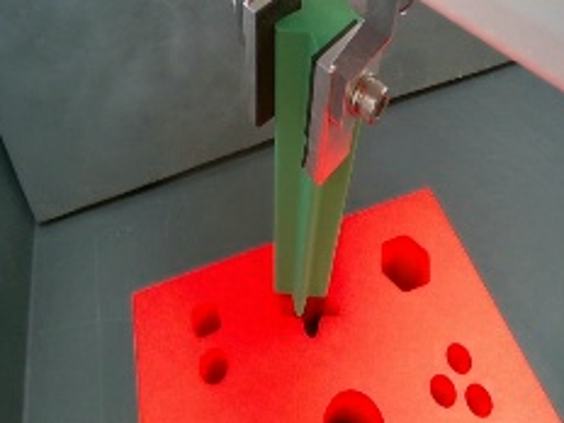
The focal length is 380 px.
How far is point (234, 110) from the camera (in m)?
0.371
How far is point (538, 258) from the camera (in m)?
0.316
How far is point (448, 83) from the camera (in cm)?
42.6
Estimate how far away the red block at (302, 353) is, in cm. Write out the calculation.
Physical size ≈ 23.6 cm
Edges: (137, 353), (521, 353)
Size in the image = 521 − 137 = 384 px
Depth = focal length × physical size / size in the image = 380 × 23.6 / 384 = 23.4 cm
